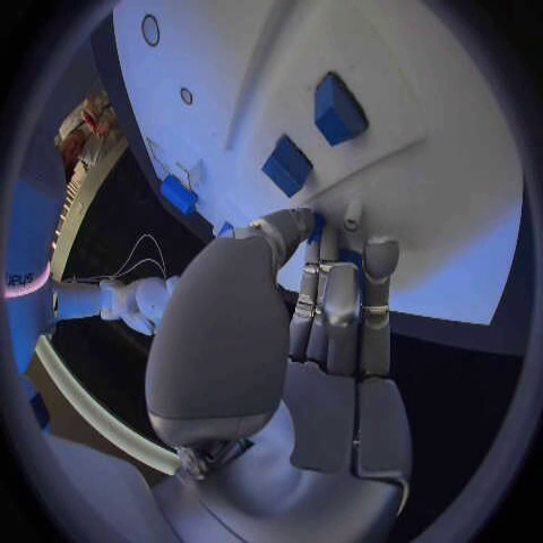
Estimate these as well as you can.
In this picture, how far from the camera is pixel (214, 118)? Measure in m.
0.081 metres
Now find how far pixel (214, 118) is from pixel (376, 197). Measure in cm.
11.3 centimetres
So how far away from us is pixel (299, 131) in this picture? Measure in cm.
6.5 centimetres
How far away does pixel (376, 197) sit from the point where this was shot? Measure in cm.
7.3 centimetres
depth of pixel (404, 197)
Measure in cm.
6.1 centimetres
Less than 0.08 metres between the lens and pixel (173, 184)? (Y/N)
N
